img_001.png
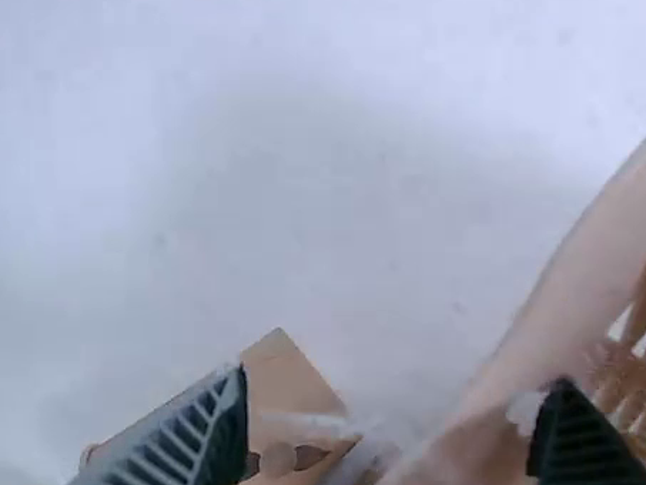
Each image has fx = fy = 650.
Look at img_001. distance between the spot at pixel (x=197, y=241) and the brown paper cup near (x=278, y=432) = 0.092 m.
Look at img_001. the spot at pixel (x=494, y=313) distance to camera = 0.263 m.
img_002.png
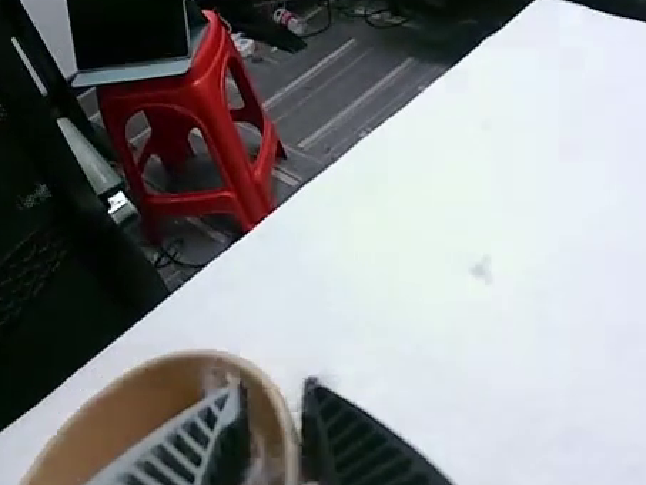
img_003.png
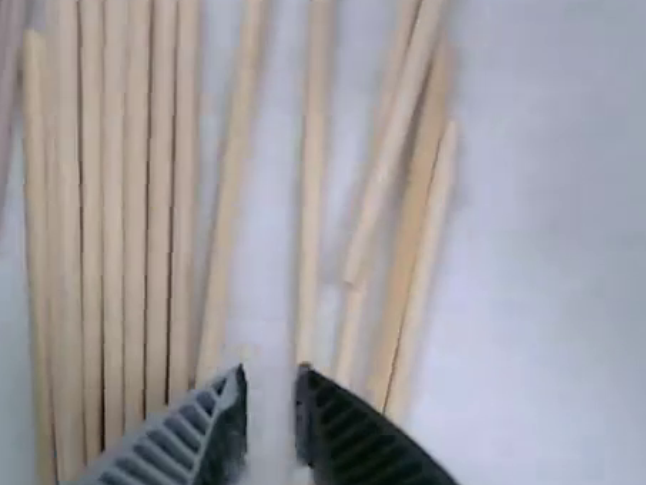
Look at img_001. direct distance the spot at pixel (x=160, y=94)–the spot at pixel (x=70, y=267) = 0.083 m.
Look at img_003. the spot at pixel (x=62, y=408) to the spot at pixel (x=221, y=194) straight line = 0.077 m.
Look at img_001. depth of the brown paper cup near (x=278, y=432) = 0.216 m.
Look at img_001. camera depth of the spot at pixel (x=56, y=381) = 0.268 m.
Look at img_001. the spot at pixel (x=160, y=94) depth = 0.274 m.
